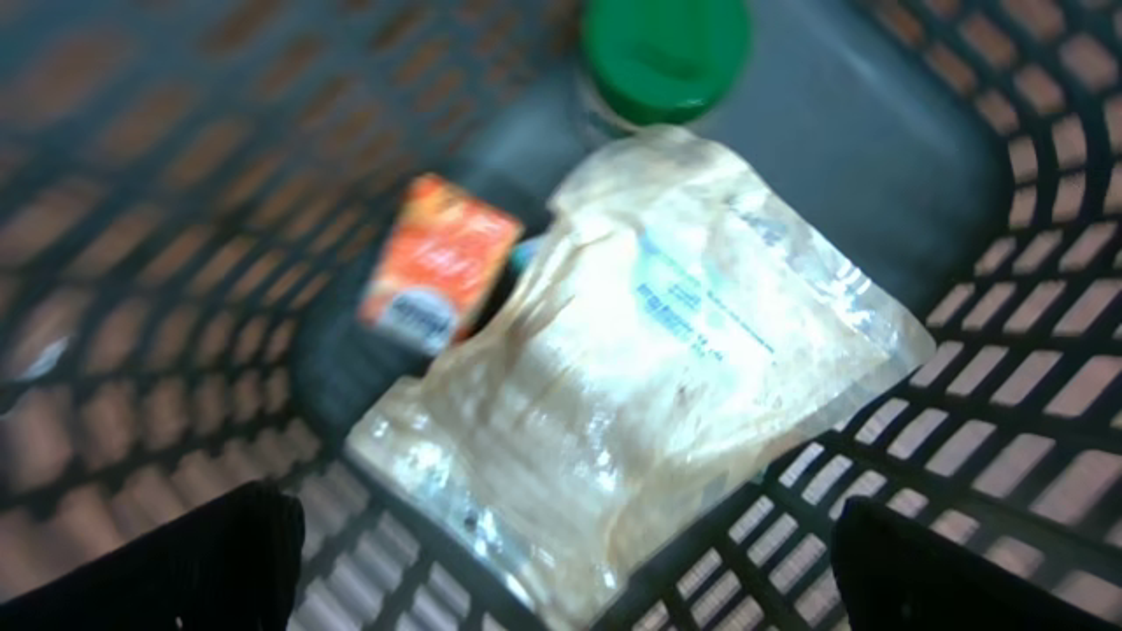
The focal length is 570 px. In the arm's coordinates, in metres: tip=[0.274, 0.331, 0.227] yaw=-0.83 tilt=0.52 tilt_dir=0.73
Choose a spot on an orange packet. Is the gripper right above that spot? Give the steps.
Orange packet: pixel (453, 237)
Where the gripper would land: (558, 405)
Gap right in the picture: about -0.050 m
Gap up in the picture: about 0.081 m
Picture right, in the arm's axes = (cos(yaw), sin(yaw)) = (cos(-0.83), sin(-0.83)) = (0.675, -0.738)
Picture up, in the arm's axes = (-sin(yaw), cos(yaw)) = (0.738, 0.675)
Move = gap right * picture right + gap up * picture up = -0.050 * (0.675, -0.738) + 0.081 * (0.738, 0.675) = (0.026, 0.092) m
Goal = tip + move = (0.274, 0.331) + (0.026, 0.092) = (0.300, 0.423) m
Length of the move = sqrt(0.026^2 + 0.092^2) = 0.096 m
Lined up (within 0.02 m)? 0.096 >= 0.02, so no
